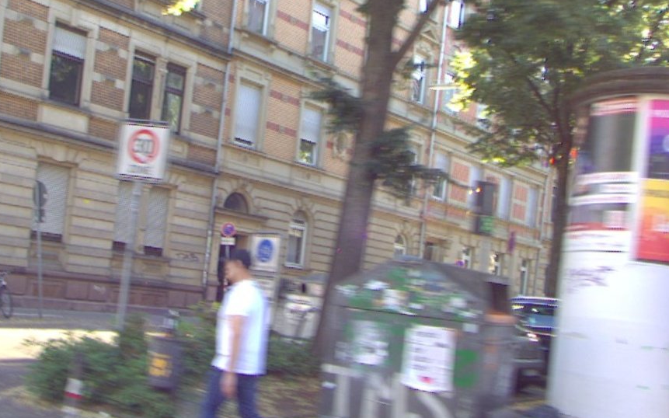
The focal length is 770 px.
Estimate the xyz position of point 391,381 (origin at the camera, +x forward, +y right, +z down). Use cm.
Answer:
(758, 56, 165)

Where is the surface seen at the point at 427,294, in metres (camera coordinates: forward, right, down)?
(7.48, 0.87, 0.80)

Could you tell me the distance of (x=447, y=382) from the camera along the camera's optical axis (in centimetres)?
735

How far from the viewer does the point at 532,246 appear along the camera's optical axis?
41.5 m

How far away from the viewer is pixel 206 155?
971 inches

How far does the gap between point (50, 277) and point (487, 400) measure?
15688mm

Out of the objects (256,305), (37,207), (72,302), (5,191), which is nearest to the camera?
(256,305)

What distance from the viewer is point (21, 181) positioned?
64.4ft

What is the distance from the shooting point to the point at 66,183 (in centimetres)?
2102

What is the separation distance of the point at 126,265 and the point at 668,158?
16791 millimetres

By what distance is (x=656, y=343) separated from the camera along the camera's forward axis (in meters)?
8.73

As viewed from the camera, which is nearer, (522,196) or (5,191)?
(5,191)

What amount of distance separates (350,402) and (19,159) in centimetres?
1494

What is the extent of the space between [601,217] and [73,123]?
15.7 meters

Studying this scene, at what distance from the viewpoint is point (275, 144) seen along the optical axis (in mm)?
27092

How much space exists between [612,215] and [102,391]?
5.84m

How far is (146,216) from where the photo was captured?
2291 centimetres

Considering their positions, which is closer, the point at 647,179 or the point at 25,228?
the point at 647,179

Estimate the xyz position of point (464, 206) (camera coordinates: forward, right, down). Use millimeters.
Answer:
(36618, 5838, -45)

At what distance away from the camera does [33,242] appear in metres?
20.0

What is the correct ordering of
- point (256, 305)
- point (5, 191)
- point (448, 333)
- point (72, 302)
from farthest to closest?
point (72, 302), point (5, 191), point (448, 333), point (256, 305)

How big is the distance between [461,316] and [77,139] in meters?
16.0
